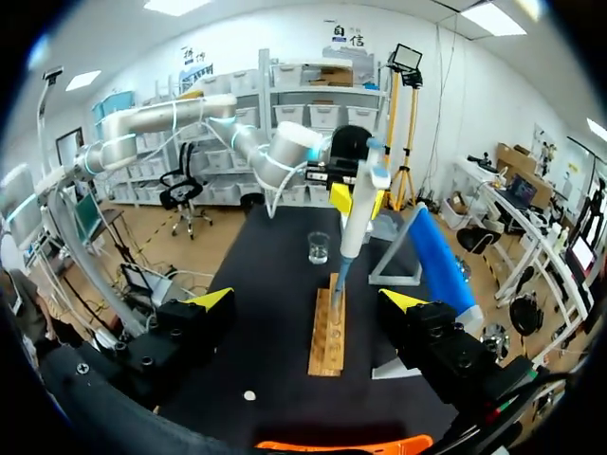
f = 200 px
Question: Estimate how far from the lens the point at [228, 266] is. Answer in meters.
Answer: 0.608

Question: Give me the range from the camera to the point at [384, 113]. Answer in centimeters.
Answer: 179.6

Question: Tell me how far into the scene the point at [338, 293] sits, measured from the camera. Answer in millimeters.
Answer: 308

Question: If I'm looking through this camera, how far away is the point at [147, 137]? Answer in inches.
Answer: 73.1

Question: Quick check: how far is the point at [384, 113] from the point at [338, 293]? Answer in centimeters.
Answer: 210.1

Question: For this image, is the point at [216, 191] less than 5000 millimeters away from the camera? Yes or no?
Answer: Yes

